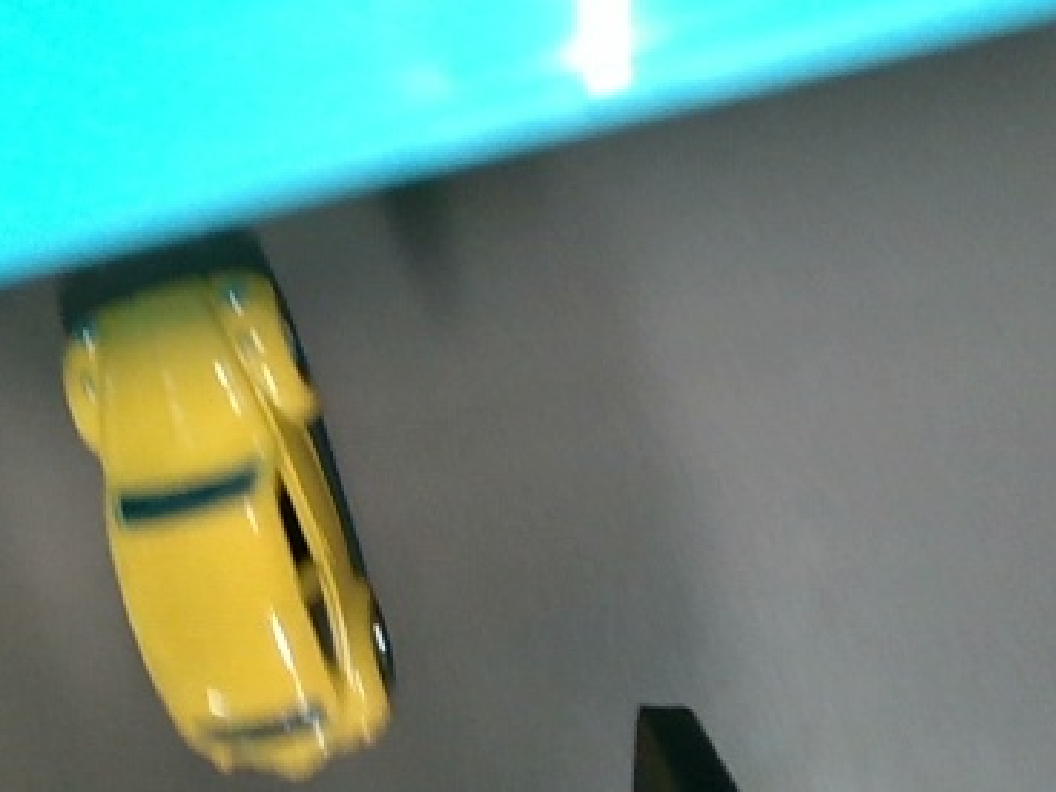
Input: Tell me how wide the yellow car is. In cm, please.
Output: 4.7 cm
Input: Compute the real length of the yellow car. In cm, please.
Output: 11.3 cm
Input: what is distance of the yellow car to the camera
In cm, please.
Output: 21.7 cm
